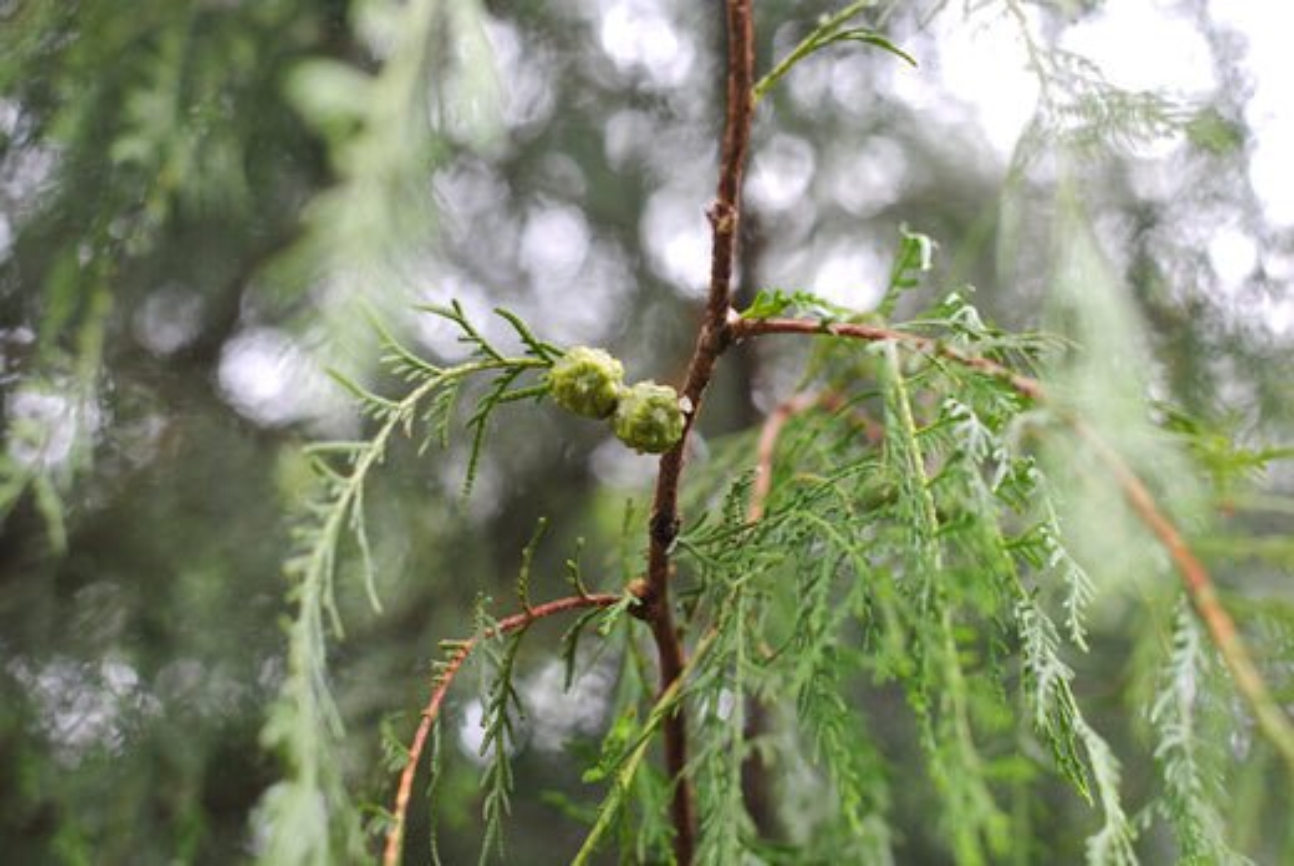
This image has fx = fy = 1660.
depth at the green seed cone at 586,381: 25.1 centimetres.
the surface at 1061,125 camera depth: 32.4 centimetres.
sensor-to-surface at 1108,342 distance: 30.9 centimetres.
the surface at 344,498 camera depth: 24.6 centimetres.
lens-to-surface at 971,384 distance: 25.2 centimetres.
true distance the surface at 1108,342 to the green seed cone at 586,381: 11.2 centimetres.
the surface at 1061,125 ↔ the surface at 344,498 distance: 16.4 centimetres.
